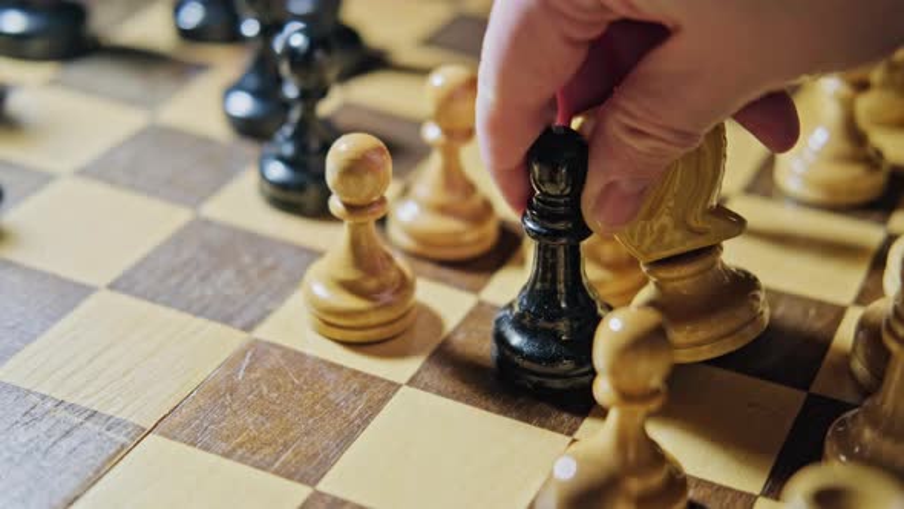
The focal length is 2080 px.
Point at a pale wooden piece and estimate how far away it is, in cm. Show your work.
Position in the image: (360, 258)
Edge pixels: (357, 134), (360, 342)
Size in the image = sqrt((360 - 357)^2 + (342 - 134)^2) = 208 px
Real size: about 4.8 cm
Depth = focal length * real size / size in the image = 2080 * 4.8 / 208 = 48.0 cm
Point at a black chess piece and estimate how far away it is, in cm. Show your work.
Position in the image: (555, 276)
Edge pixels: (543, 390), (561, 129)
Size in the image = sqrt((561 - 543)^2 + (390 - 129)^2) = 262 px
Real size: about 5.7 cm
Depth = focal length * real size / size in the image = 2080 * 5.7 / 262 = 45.3 cm
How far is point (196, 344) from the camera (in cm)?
47.5
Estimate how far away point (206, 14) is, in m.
0.627
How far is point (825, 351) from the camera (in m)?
0.475
